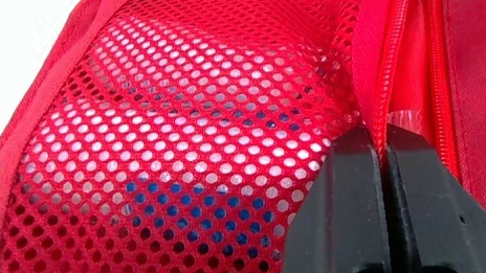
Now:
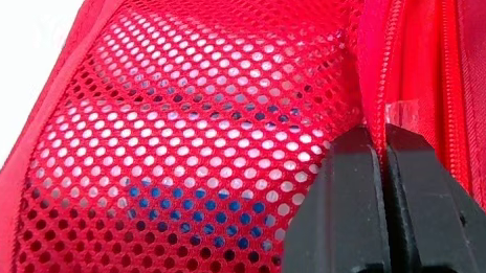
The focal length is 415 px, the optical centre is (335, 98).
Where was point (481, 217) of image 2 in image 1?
on the gripper
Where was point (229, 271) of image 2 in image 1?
moved
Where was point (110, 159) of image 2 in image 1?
moved
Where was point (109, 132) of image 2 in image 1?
moved
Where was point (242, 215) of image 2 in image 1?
moved
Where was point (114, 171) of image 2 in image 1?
moved
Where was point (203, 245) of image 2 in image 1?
moved
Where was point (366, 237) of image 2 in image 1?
on the gripper
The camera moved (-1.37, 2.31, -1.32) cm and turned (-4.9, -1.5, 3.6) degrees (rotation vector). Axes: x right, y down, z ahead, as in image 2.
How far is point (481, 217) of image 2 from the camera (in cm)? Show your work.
In image 1: it moves with the camera, so can't triangulate
Depth ≈ 6.5 cm
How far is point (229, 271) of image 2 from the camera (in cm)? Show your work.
In image 1: it moved, so can't triangulate
Depth ≈ 8.9 cm
